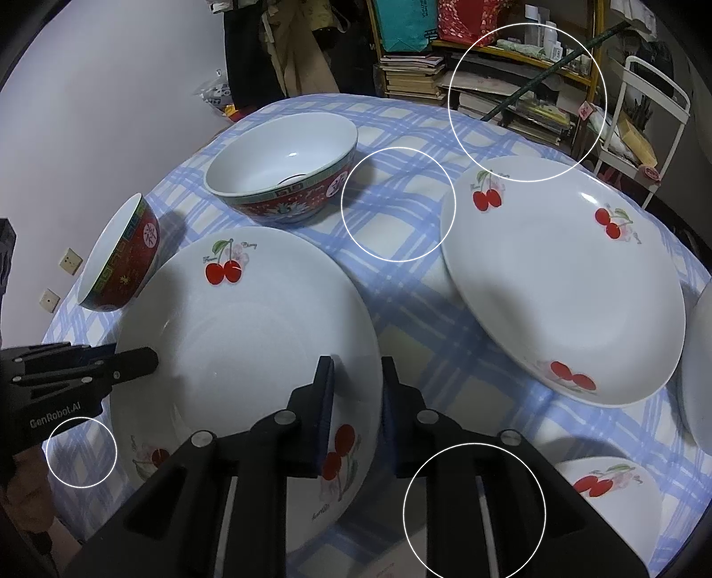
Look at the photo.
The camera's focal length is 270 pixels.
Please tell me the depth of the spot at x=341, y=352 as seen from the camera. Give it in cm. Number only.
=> 12.1
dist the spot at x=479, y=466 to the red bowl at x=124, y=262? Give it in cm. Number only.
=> 23.5
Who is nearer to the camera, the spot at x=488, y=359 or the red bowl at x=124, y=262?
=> spot at x=488, y=359
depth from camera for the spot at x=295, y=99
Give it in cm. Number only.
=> 36.1
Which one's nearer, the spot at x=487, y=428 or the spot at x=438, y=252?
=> spot at x=487, y=428
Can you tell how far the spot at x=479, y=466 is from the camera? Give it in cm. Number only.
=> 6.3
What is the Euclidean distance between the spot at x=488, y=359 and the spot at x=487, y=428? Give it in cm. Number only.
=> 3.5
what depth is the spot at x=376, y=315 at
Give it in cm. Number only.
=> 14.1
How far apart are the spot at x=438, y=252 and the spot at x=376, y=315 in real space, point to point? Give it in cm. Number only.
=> 5.3
